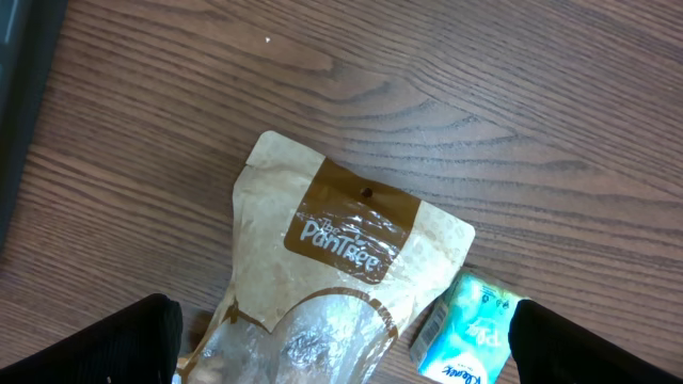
The up/down move of the end effector in its own frame that lines it up with the packet @ column 461, row 347 is 115 mm down.
To bring the tool in line with the packet @ column 461, row 347, nudge it right.
The left-right offset of the brown snack bag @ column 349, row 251 with respect to the end effector is 5 mm right.
Moving straight along its axis, the tool tip reaches the level of the brown snack bag after 109 mm.
The packet @ column 461, row 347 lies at roughly 223 mm from the camera.
